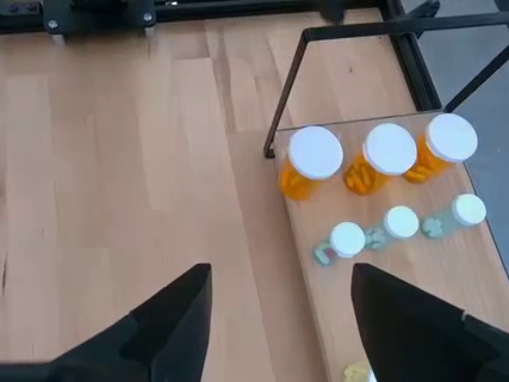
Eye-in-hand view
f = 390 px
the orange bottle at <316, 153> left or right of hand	Right.
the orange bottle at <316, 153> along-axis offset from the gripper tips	21.9 cm.
